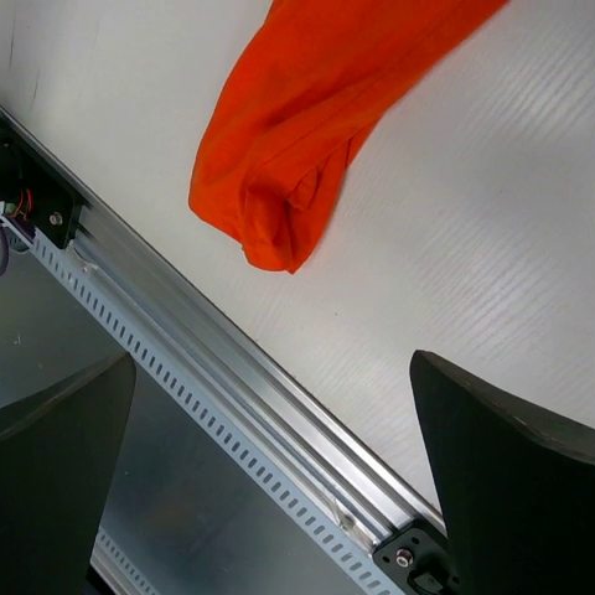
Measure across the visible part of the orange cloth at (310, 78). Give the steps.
Actual size ≈ 8.9 cm
Endpoints: (255, 36), (372, 126)
Size in pixels = √((372 - 255)² + (126 - 36)²) = 148 px
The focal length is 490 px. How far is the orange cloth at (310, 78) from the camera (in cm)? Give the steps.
Distance = focal length · actual size / size in pixels = 490 · 8.9 / 148 = 29.5 cm
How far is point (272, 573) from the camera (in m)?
0.500
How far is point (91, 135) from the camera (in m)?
0.429
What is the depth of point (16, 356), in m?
0.654
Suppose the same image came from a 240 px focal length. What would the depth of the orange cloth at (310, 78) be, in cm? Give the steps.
Distance = focal length · actual size / size in pixels = 240 · 8.9 / 148 = 14.4 cm
